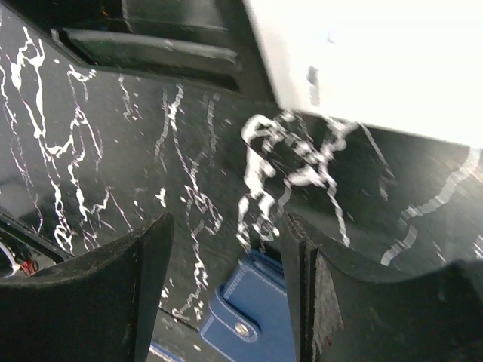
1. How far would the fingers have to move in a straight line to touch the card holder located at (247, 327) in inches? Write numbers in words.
four inches
